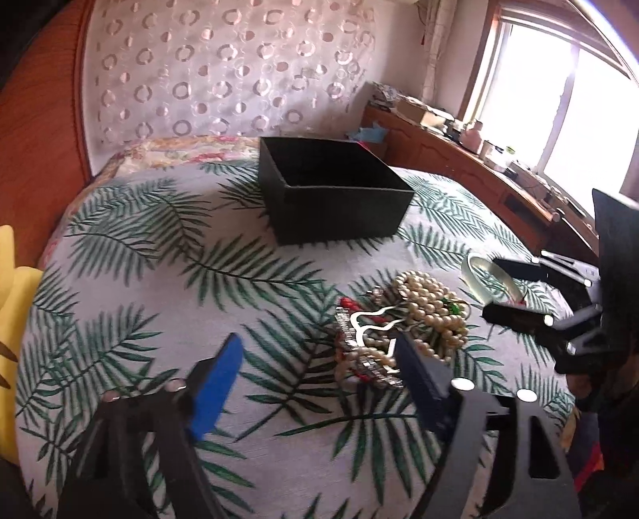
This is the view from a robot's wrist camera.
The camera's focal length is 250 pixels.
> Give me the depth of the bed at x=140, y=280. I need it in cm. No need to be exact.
It's 16 cm away.
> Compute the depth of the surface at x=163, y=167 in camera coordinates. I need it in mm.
It's 279 mm away.
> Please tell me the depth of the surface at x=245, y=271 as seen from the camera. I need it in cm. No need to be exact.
18 cm, roughly.
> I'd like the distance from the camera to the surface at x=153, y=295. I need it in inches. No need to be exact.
Roughly 6 in.
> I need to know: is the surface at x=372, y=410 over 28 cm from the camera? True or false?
False
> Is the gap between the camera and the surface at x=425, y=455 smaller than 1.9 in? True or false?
False
